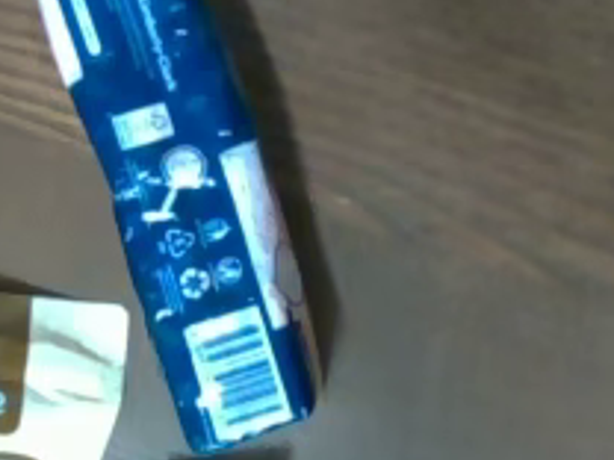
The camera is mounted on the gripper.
Operator: how far away is the point at [267, 249] from the camera in this shot
In inches, please.
Robot: around 14.7 inches
Operator: Camera-to-point at [234, 231] range, in inches?
Robot: around 14.7 inches
Operator: Now find how far the point at [326, 143] is from the point at [603, 175]. In inches, please.
Robot: around 4.9 inches
